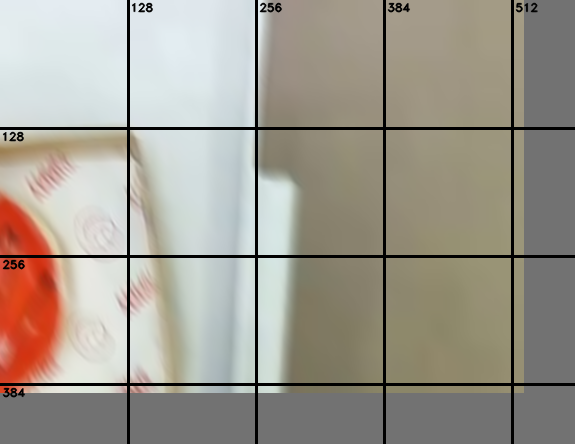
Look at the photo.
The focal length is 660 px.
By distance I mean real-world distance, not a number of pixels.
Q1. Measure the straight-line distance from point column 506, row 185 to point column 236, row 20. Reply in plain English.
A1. Measured point to point, point column 506, row 185 and point column 236, row 20 are 12.8 cm apart.

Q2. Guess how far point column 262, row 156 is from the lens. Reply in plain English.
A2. The depth of point column 262, row 156 is 26.4 cm.

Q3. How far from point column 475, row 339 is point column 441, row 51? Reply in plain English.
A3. Point column 441, row 51 and point column 475, row 339 sit about 12.3 cm from each other.

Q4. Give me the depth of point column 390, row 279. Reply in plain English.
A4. Point column 390, row 279 has a depth from the camera of 26.7 cm.

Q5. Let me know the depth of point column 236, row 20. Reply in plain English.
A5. The distance between the lens and point column 236, row 20 is 24.9 cm.

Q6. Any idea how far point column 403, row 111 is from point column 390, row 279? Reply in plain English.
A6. The estimated distance from point column 390, row 279 to point column 403, row 111 is 7.0 cm.

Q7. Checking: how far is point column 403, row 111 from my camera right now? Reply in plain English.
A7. The range from the camera to point column 403, row 111 is 25.9 cm.

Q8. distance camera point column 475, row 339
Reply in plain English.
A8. The distance from the camera to point column 475, row 339 comes out to 26.8 cm.

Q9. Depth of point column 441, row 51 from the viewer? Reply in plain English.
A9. Point column 441, row 51 appears at a camera distance of 25.6 cm.

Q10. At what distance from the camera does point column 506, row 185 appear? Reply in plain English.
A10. Point column 506, row 185 has a depth from the camera of 26.0 cm.

